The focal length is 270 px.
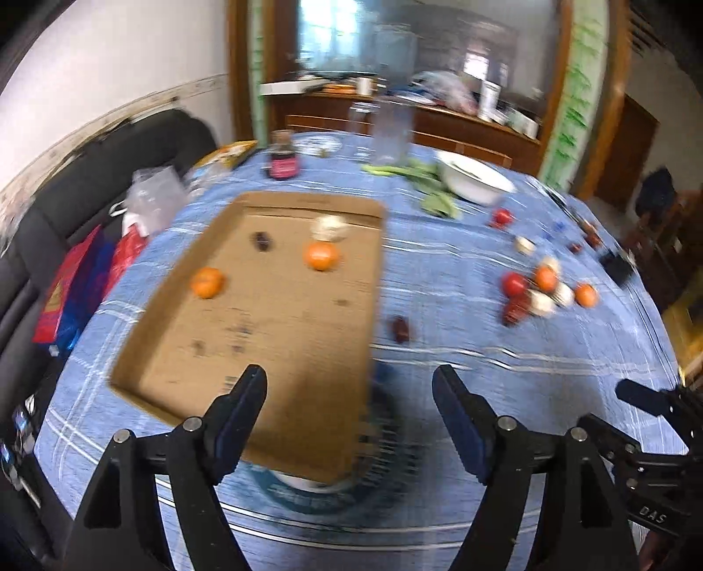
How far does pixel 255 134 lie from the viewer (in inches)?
51.59

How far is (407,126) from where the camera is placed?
0.416m

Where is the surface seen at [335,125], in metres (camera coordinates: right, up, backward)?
(-0.064, 0.714, -0.971)

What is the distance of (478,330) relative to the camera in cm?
24.5

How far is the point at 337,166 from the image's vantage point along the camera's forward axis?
488 millimetres

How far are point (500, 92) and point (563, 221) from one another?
0.796 m

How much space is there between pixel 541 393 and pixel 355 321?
197 millimetres

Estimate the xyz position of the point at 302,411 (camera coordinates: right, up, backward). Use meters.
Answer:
(-0.036, -0.087, -0.187)

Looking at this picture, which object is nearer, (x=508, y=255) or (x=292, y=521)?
(x=292, y=521)

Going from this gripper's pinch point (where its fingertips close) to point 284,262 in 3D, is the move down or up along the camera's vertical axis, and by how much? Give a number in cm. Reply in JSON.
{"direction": "up", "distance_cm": 7.1}

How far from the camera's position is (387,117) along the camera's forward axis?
405mm

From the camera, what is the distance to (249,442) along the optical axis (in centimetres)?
16.6

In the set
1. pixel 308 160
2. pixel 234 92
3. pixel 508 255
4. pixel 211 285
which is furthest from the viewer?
pixel 234 92

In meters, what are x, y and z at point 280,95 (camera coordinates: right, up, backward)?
(-0.321, 0.917, -0.962)

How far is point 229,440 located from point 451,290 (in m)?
0.262

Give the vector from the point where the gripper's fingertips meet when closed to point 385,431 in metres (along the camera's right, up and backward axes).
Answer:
(0.026, -0.065, -0.049)

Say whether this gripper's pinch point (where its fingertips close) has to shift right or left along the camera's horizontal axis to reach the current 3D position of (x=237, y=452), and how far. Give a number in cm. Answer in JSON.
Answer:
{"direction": "left", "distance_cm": 3.6}

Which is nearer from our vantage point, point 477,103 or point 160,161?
point 477,103

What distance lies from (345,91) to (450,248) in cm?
93.1

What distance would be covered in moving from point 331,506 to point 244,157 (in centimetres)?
127.2

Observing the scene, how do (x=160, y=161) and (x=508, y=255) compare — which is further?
(x=160, y=161)

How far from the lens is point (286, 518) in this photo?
13.3 cm

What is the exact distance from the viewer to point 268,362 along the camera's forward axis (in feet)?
0.694

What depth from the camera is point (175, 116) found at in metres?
0.829

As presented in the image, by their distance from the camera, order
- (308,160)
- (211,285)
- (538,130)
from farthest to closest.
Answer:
(538,130) > (308,160) > (211,285)

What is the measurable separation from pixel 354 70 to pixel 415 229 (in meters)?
1.111

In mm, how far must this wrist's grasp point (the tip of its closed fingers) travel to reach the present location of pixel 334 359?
91
